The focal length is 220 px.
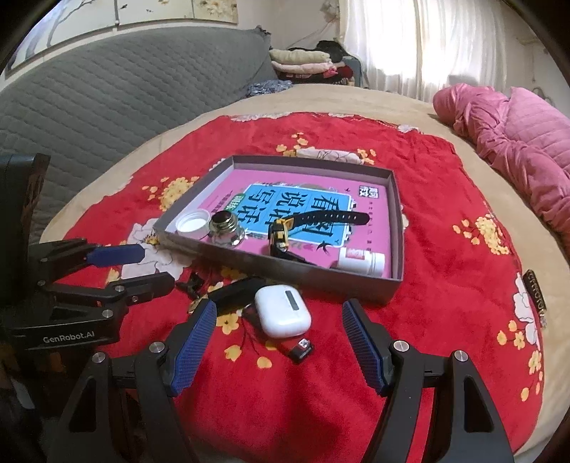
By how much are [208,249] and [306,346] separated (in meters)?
0.145

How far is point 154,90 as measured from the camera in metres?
0.641

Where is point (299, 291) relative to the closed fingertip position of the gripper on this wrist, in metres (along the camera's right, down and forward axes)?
(0.017, 0.011, 0.091)

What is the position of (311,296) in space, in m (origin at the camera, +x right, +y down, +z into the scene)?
(0.030, 0.052, 0.215)

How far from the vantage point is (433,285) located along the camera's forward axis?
7.91 inches

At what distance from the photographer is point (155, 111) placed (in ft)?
2.244

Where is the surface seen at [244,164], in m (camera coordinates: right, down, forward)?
(-0.070, -0.156, 0.405)

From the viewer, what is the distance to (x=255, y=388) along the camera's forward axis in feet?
0.499

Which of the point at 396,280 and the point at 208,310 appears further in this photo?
the point at 396,280

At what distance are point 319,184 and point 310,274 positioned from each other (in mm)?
195

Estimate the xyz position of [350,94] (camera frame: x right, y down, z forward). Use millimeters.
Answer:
(425, -920, 1069)

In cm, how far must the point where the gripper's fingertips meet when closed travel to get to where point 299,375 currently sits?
8.0

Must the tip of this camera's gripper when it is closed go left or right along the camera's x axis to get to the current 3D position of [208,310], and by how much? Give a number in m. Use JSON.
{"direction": "left", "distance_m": 0.039}

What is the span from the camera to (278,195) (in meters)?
0.331

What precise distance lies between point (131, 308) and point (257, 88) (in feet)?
4.919

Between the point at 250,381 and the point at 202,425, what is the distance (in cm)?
6.1

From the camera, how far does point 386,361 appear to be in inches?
2.66

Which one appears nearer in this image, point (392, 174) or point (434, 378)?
point (434, 378)

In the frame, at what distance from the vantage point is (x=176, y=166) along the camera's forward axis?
45.2cm

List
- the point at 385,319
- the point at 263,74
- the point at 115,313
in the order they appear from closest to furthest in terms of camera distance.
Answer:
the point at 115,313, the point at 385,319, the point at 263,74

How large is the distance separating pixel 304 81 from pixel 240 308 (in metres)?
1.947

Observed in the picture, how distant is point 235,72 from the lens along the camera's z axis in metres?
1.053

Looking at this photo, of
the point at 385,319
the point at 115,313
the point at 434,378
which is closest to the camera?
the point at 434,378

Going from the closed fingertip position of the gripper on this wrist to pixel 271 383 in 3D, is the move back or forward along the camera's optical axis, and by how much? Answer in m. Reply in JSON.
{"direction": "forward", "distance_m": 0.026}

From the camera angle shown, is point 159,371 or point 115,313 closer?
point 159,371

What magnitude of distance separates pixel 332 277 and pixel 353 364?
0.081m

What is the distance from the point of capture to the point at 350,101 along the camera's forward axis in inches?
34.95
